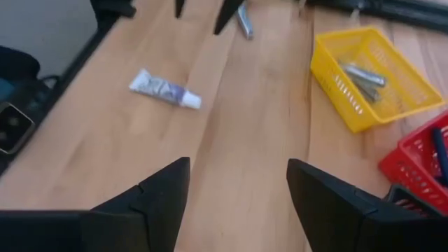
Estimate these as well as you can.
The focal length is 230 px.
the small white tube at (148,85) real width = 2.5 centimetres.
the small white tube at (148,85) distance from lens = 30.7 centimetres.
